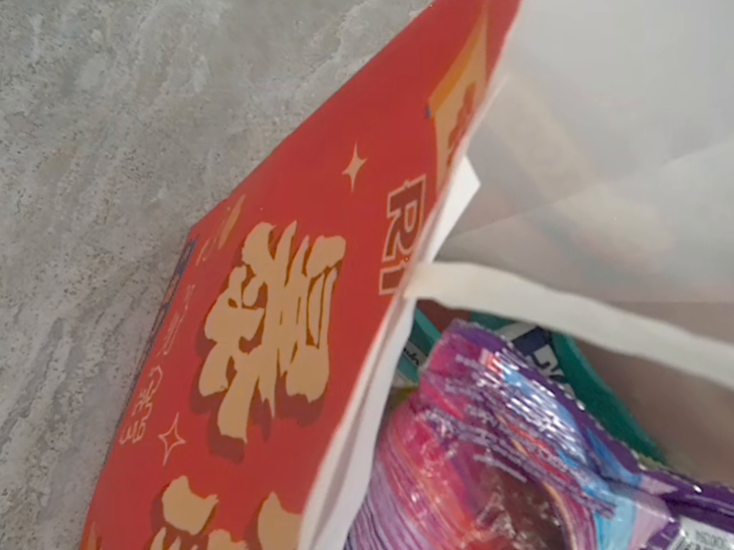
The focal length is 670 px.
What is the depth value of the point at (153, 308), in m?
Answer:
0.321 m or so.
Tell me the distance from the viewpoint to the point at (723, 158). Report lengths in m.
Answer:
Maybe 0.125 m.
From the viewpoint of this shot, is the point at (687, 64) under 0.3 m away?
Answer:
yes
Could you estimate how much farther the point at (413, 39) is from the camera than the point at (361, 426), in m?
Answer:
0.035 m.
